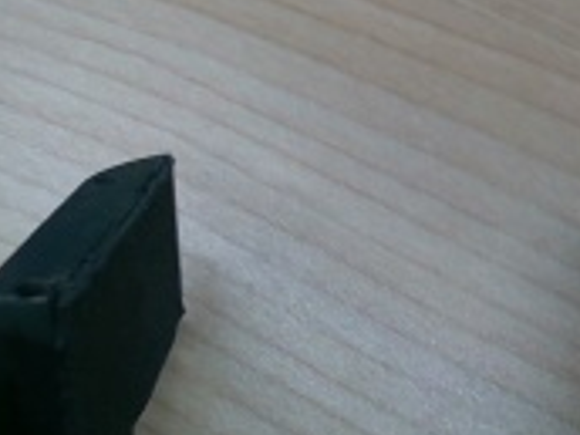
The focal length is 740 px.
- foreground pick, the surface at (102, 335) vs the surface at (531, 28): surface at (102, 335)
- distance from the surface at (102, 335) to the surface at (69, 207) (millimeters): 16
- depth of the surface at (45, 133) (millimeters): 125
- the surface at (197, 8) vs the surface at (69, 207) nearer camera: surface at (69, 207)
